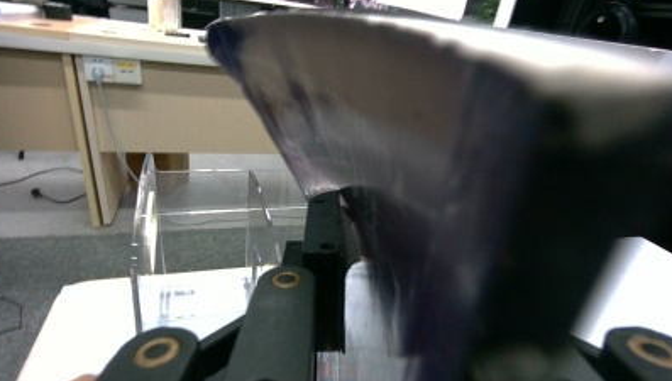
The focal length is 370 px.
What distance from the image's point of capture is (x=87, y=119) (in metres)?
1.283

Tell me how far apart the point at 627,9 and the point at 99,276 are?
1.912 metres

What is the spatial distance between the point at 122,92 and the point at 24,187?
0.848m

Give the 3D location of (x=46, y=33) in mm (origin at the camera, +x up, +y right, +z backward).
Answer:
(494, -909, -1142)

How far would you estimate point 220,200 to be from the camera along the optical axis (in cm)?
32.2

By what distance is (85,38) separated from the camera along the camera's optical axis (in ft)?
3.861

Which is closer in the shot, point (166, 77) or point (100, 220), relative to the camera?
point (166, 77)

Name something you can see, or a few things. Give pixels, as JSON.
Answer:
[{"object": "magazine", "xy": [447, 202]}, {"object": "clear acrylic rack", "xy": [203, 237]}]

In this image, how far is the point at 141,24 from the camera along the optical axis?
5.057 feet

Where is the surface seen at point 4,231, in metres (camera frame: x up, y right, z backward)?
(-0.154, -1.258, -1.368)

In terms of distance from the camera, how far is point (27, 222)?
56.52 inches

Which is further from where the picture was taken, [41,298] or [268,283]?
[41,298]

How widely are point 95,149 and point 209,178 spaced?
1.302 metres

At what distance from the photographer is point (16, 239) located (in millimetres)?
1338

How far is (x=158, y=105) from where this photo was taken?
134.3cm

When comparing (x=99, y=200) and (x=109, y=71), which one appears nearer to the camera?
(x=109, y=71)

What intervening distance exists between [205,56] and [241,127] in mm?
302

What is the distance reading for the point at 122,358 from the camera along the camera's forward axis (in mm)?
52
